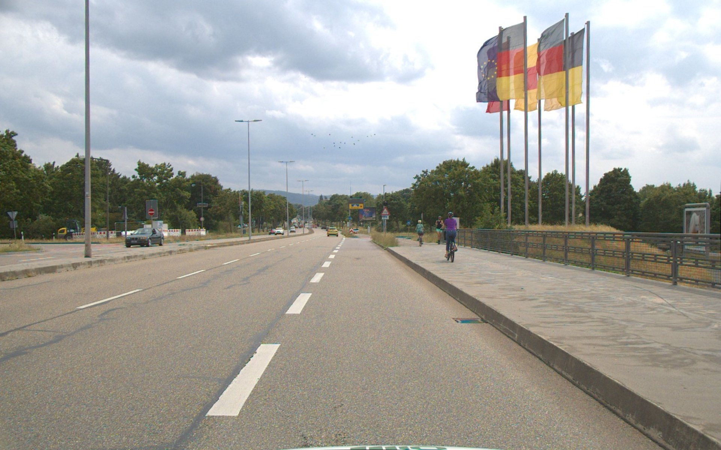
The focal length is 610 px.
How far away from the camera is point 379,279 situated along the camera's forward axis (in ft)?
55.6

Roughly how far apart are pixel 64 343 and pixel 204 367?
241cm

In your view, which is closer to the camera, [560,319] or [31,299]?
[560,319]

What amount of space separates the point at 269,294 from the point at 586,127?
51213 millimetres

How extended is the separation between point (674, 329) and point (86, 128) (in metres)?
19.1

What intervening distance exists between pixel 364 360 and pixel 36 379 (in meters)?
3.37

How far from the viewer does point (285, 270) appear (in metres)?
19.7

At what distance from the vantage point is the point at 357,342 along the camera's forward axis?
8071 mm

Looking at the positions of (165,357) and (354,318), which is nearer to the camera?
(165,357)

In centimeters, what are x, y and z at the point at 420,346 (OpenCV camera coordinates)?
(70, 155, 784)

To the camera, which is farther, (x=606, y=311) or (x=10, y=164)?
(x=10, y=164)

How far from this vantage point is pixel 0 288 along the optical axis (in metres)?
13.2

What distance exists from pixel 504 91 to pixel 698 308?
4959 centimetres

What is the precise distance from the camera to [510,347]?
26.2ft

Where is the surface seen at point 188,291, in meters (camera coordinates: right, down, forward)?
(-3.99, 1.49, 13.60)

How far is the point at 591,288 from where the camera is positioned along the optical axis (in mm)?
12440

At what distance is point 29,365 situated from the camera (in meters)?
6.58

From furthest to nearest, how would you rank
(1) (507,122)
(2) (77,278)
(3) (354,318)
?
(1) (507,122)
(2) (77,278)
(3) (354,318)

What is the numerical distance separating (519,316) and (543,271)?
786 centimetres

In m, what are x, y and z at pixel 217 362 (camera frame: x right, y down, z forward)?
(-1.67, 1.51, 6.79)

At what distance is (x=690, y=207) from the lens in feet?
256

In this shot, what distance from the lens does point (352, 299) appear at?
41.5ft

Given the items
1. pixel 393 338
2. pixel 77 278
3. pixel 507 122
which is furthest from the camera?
pixel 507 122
